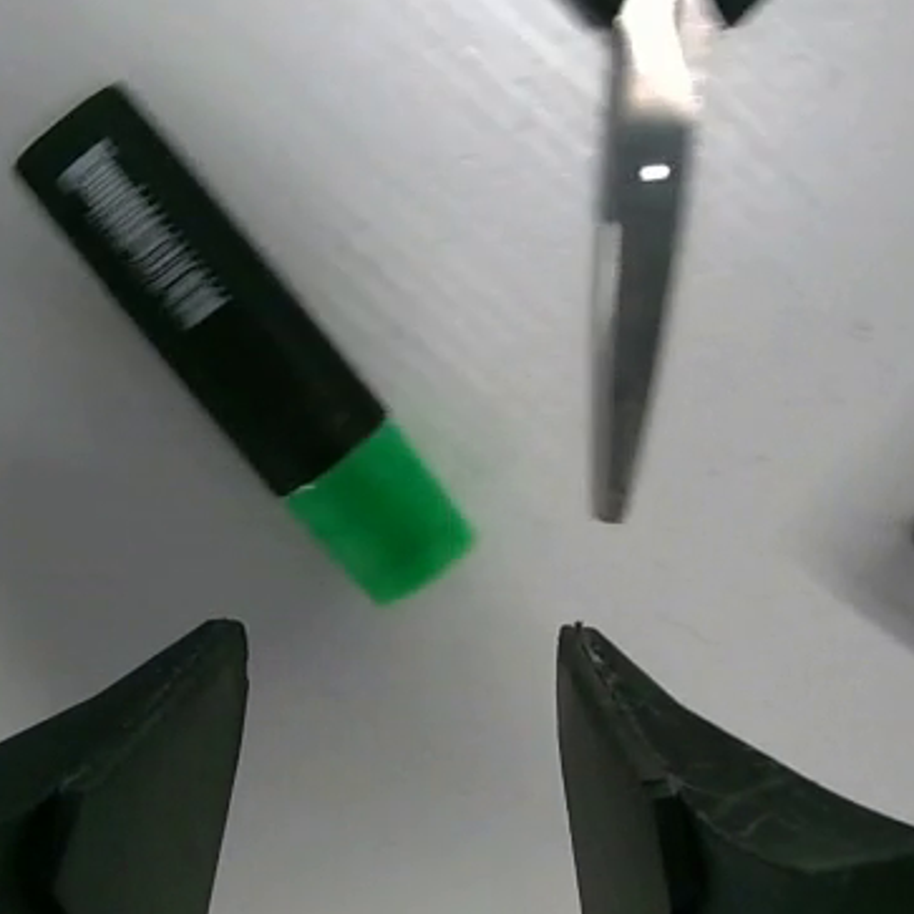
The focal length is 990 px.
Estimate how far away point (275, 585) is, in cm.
21.0
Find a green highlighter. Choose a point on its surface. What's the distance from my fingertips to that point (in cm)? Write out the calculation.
Where the fingertips would meet: pixel (396, 639), depth ≈ 14.9 cm
Green highlighter: pixel (174, 260), depth ≈ 16.7 cm
Ahead = object depth - fingertip depth = 16.7 - 14.9 = 1.8 cm
Right of the fingertips ≈ -3.8 cm
Down from the fingertips ≈ -6.2 cm
Total distance = √(ahead² + right² + down²) = √(1.8² + (-3.8)² + (-6.2)²) = 7.5 cm
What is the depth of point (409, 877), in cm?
25.1
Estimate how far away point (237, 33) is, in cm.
16.4
